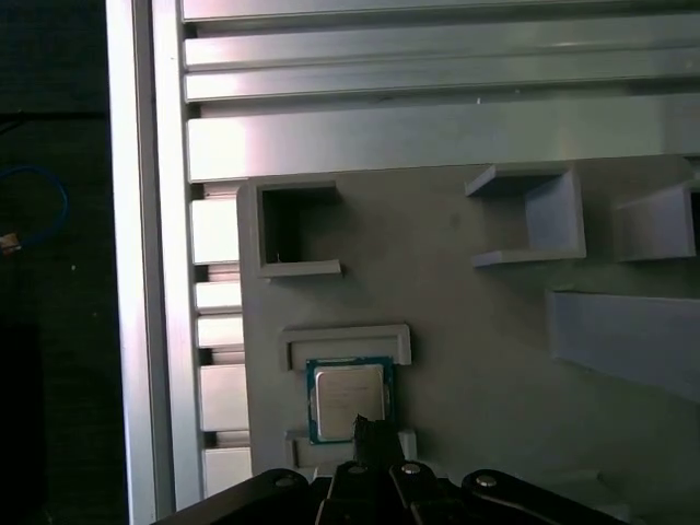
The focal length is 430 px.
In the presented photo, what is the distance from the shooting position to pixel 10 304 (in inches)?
41.53

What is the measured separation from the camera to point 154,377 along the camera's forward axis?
0.209 m

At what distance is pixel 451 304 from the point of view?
0.662ft

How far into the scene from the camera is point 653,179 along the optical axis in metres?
0.206

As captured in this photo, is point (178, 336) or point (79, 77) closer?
point (178, 336)

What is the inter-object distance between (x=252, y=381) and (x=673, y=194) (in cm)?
19.4

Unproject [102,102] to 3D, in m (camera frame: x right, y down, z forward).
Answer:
(-0.622, -0.415, 1.073)

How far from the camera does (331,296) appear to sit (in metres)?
0.202

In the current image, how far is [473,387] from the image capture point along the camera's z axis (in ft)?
0.660

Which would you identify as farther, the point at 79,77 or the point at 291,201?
the point at 79,77

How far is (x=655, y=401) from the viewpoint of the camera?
20.2 cm

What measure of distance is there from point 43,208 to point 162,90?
42.94 inches

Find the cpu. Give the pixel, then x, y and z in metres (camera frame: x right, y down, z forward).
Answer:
[347,396], at (-0.001, 0.056, 0.187)

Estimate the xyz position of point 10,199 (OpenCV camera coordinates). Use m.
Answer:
(-0.848, -0.170, 1.066)

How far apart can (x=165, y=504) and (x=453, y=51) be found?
0.262 m

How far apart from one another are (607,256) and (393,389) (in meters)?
0.120

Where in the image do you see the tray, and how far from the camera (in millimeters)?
[481,328], 202 millimeters

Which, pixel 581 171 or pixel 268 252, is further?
pixel 581 171

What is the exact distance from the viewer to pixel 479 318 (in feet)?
0.662
